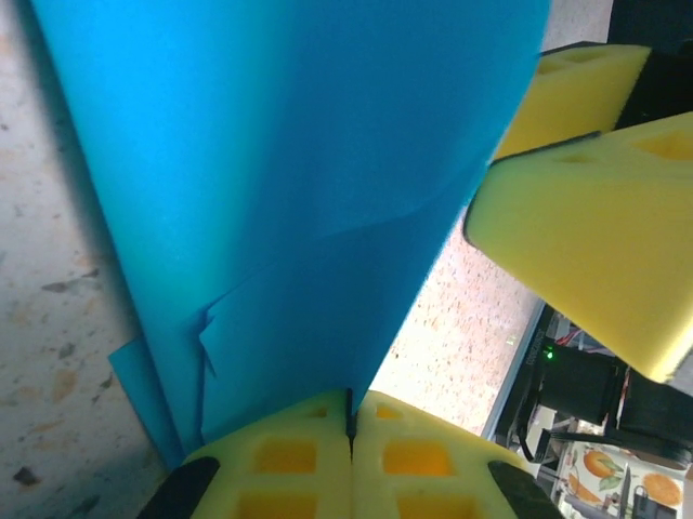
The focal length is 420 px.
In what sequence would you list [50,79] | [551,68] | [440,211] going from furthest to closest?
[551,68]
[440,211]
[50,79]

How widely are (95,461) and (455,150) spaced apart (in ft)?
0.241

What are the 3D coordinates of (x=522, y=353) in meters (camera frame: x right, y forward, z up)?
(0.157, 0.375, -0.084)

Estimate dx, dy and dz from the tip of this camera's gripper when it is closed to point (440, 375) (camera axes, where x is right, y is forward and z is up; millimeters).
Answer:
(42, 99, -19)

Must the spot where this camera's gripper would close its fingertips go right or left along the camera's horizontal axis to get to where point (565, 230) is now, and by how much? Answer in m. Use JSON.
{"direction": "right", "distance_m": 0.033}

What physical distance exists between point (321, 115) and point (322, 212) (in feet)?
0.052

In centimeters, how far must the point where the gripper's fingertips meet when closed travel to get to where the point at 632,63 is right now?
10.8

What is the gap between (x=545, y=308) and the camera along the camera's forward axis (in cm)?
42.9

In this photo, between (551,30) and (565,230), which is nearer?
(565,230)

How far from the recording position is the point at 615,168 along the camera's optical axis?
0.200 feet

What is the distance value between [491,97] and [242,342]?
5.8cm

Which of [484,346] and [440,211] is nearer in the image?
[440,211]

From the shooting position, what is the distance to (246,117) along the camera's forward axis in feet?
0.199

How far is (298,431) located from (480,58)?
2.63 inches

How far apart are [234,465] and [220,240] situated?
3.4 cm

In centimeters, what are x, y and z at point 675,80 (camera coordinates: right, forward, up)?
(8.6, 10.9, 4.7)

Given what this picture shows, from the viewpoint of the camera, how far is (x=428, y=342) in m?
0.170

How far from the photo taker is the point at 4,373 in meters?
0.051

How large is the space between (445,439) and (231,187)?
0.174ft

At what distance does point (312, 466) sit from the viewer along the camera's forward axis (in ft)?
0.219

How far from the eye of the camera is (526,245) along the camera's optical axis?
69mm

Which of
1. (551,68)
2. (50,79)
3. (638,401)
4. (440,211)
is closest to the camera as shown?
(50,79)

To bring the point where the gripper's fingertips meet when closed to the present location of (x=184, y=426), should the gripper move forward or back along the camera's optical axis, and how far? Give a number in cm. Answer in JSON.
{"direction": "back", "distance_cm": 2.1}

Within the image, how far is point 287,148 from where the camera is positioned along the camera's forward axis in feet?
0.215

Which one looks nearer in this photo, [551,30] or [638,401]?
[551,30]

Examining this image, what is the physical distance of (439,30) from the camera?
62 mm

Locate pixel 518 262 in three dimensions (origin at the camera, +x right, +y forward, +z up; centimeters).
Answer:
(2.9, 7.1, -0.1)
